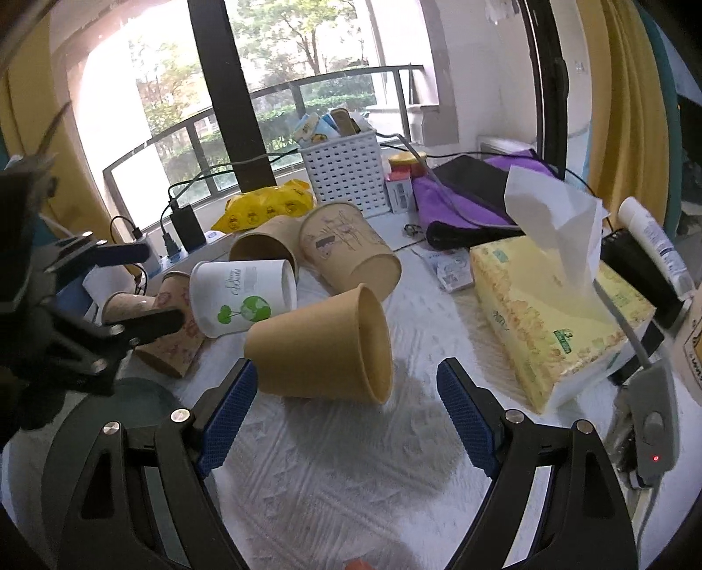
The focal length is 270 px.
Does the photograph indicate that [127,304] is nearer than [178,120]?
Yes

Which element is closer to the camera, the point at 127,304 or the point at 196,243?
the point at 127,304

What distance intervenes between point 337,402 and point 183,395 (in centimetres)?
13.9

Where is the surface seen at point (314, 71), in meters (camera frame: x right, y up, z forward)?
(-0.234, 1.508, 1.422)

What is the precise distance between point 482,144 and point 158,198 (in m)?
2.507

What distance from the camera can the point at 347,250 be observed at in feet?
0.658

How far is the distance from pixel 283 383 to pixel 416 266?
6.37 inches

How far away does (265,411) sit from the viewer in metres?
0.168

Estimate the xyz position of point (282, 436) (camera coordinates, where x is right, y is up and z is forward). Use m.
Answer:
(-0.042, -0.095, 0.151)

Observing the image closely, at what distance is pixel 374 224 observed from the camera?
32.9 centimetres

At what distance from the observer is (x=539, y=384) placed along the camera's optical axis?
0.106 metres

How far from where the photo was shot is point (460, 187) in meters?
0.276

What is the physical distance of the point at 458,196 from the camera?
276 millimetres

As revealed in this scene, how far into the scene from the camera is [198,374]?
205mm

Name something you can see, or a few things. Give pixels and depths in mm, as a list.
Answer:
- plain brown cup [324,346]: 130 mm
- flower-printed cup [175,346]: 190 mm
- yellow tissue box [548,316]: 113 mm
- white cup [241,298]: 198 mm
- white tabletop [351,460]: 131 mm
- printed brown cup [346,245]: 202 mm

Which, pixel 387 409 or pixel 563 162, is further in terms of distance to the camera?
pixel 563 162

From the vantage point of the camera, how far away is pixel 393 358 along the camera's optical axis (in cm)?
17.9

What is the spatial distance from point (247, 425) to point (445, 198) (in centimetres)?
29.0
